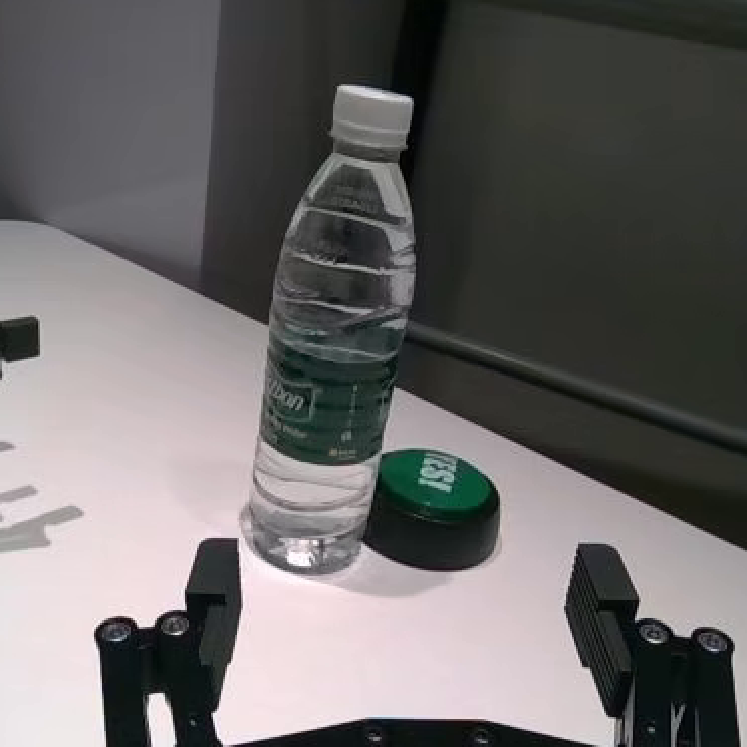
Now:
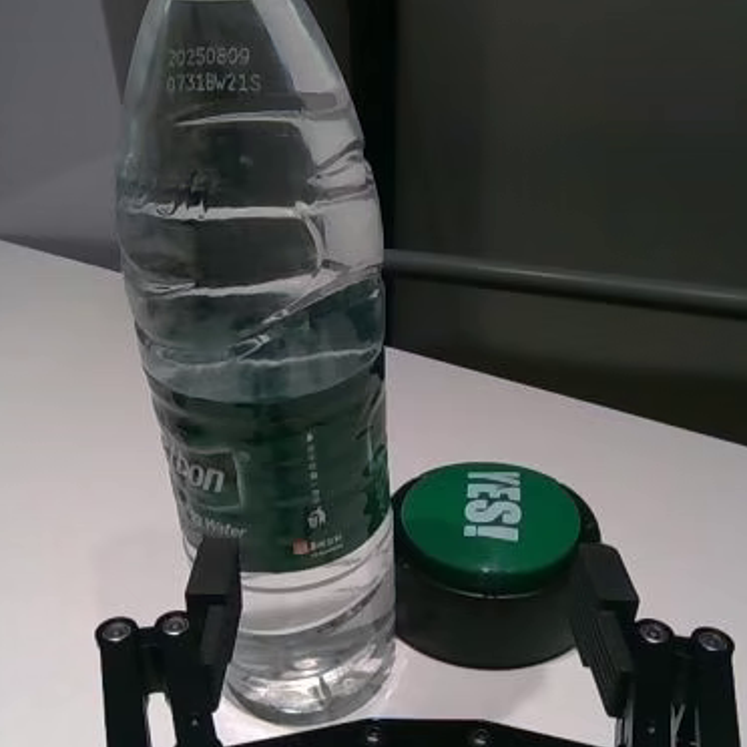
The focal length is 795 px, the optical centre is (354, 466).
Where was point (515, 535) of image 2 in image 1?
[448, 488]
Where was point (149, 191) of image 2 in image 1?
[306, 248]
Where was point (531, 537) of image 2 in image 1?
[458, 492]
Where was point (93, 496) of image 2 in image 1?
[164, 429]
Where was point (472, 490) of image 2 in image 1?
[426, 461]
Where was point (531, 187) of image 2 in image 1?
[504, 286]
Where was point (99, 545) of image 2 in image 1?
[169, 457]
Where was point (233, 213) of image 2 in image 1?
[348, 267]
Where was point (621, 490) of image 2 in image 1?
[520, 493]
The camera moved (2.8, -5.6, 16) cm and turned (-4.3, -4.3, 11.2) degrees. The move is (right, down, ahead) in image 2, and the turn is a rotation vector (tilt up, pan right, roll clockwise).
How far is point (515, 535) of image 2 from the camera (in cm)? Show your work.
Same point in image 1: (448, 488)
Lens distortion: small
Without the rotation = (448, 488) rotated by (4.3, 4.3, -11.2) degrees = (506, 404)
Disparity in y = 404 - 535 = -131 px
Pixels from centre = 404 - 466 = -62 px
Depth = (focal length * move down - pixels from centre * move ahead) / disparity = (795 * (-5.6) - (-62) * 16) / (-131) = (-4452 - (-992)) / (-131) = -3460 / (-131) = 26.4 cm
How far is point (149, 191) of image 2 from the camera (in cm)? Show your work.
Same point in image 1: (306, 248)
Lens distortion: small
Without the rotation = (306, 248) rotated by (4.3, 4.3, -11.2) degrees = (317, 192)
Disparity in x = 317 - 149 = 168 px
Pixels from centre = 317 - 354 = -37 px
Depth = (focal length * move right - pixels from centre * move ahead) / disparity = (795 * 2.8 - (-37) * 16) / 168 = (2226 - (-592)) / 168 = 2818 / 168 = 16.8 cm
